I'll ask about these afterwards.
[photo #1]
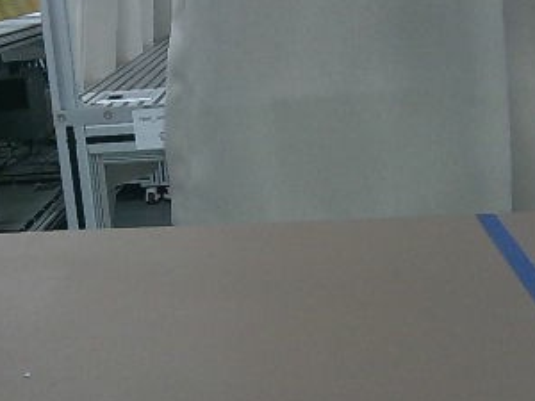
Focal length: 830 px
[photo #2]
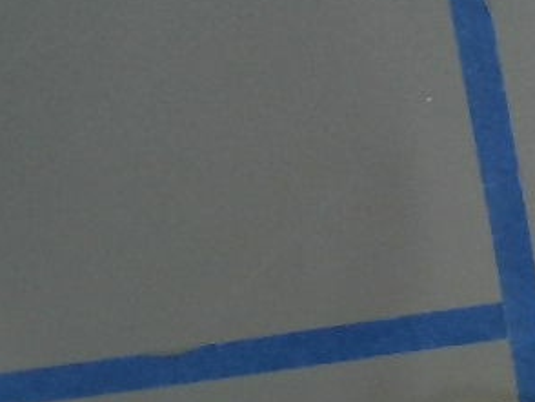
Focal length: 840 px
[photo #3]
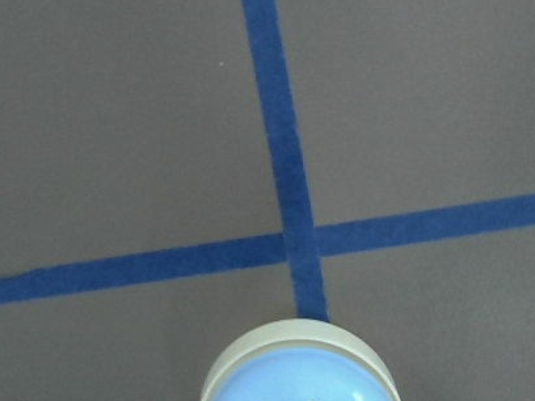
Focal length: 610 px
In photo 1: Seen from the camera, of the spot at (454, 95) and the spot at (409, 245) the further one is the spot at (454, 95).
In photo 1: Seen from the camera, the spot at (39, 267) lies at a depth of 16.7 inches.
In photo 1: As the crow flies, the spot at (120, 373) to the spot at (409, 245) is 6.9 inches.
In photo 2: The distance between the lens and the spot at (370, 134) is 8.6 inches.
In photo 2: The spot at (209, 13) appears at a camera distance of 8.9 inches.
